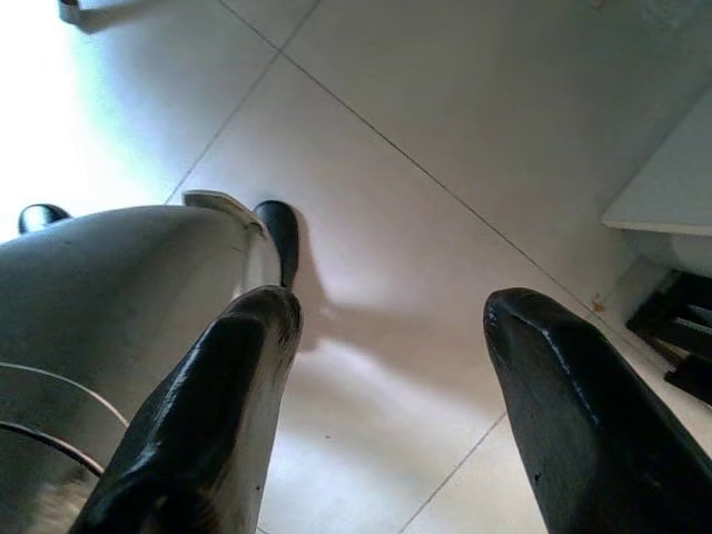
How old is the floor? Can't tell from the photo.
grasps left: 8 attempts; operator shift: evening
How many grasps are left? 8 attempts
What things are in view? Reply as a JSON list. ["tiled floor", "black gripper fingers", "large grey rounded object", "white panel", "dark slatted object"]
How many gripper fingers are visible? There are two gripper fingers.
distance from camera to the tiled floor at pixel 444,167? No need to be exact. 610 mm
